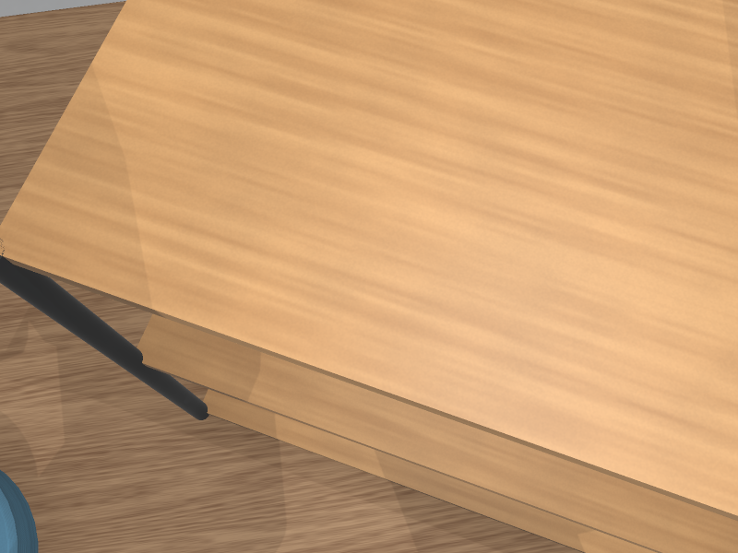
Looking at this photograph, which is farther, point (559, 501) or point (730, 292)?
point (559, 501)

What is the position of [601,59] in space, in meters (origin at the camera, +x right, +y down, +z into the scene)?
(0.073, -0.068, 0.242)

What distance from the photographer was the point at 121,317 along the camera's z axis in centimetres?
50.8

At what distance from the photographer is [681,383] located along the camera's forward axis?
0.679 feet

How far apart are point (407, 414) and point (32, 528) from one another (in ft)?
0.854

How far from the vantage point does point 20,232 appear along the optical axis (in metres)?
0.226

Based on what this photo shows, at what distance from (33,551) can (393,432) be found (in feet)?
0.828

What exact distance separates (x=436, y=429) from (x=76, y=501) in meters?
0.255

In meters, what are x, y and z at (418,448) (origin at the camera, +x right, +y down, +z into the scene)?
(0.021, 0.075, 0.336)

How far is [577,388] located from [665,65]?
0.108 meters

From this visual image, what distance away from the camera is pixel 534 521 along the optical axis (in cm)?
45.3

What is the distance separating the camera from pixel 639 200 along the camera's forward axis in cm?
22.5

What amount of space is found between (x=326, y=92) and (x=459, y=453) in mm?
173

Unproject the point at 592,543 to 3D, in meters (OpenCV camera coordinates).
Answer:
(0.130, 0.155, 0.449)

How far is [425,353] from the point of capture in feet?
0.693

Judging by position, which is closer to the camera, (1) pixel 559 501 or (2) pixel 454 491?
(1) pixel 559 501

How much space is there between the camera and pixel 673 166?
229 millimetres

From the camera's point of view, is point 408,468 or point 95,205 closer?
point 95,205

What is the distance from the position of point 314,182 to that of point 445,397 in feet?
0.243

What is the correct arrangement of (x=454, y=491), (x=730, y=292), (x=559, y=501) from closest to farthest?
(x=730, y=292), (x=559, y=501), (x=454, y=491)

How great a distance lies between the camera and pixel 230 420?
1.564 feet

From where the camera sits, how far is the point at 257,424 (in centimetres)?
47.6

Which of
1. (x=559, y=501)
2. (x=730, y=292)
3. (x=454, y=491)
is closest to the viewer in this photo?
(x=730, y=292)
